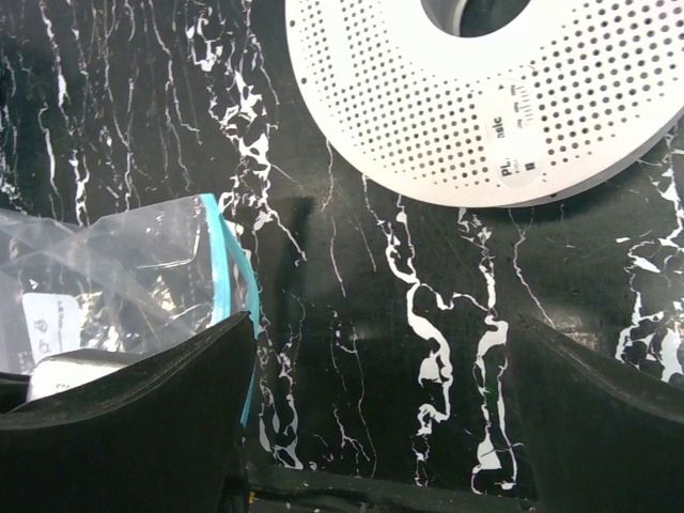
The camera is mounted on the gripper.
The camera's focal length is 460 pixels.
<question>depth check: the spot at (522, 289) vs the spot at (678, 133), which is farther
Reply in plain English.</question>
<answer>The spot at (522, 289) is the farther one.</answer>
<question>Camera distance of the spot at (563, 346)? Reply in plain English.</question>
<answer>I'd estimate 4.2 inches.</answer>
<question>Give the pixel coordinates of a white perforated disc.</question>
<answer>(530, 96)</answer>
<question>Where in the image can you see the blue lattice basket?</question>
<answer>I can't answer that: there isn't a blue lattice basket in the photo.</answer>
